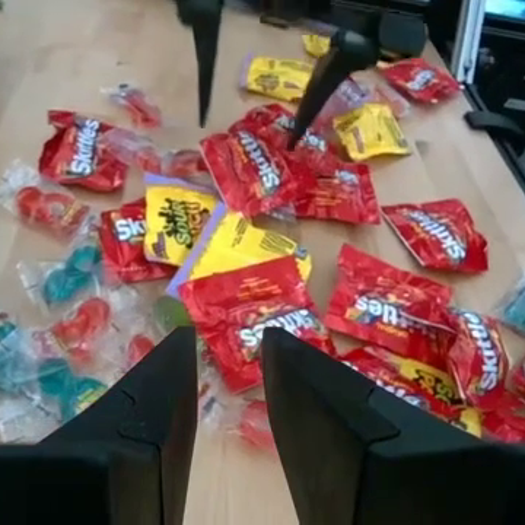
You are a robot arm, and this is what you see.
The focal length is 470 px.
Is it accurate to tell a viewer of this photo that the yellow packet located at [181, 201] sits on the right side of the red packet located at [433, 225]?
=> no
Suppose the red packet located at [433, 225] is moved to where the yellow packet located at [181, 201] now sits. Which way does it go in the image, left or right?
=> left
